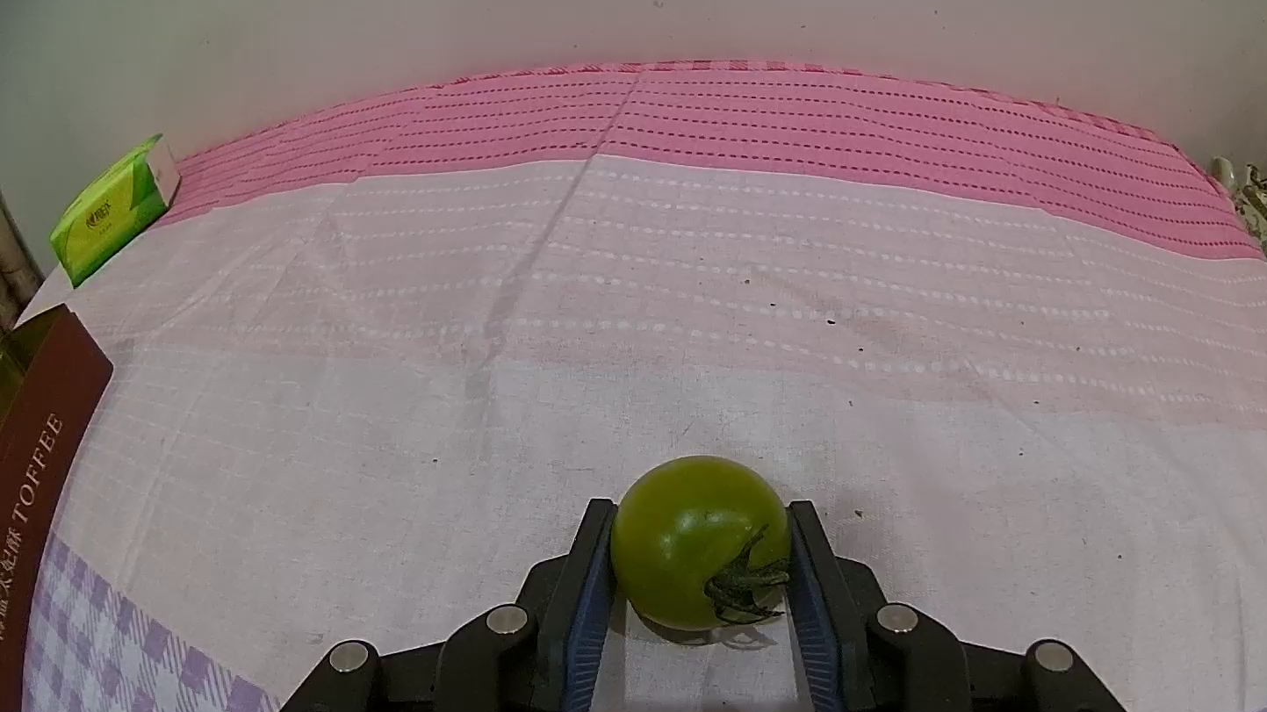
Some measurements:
From the image, the width of the green tomato is estimated at 3 cm.
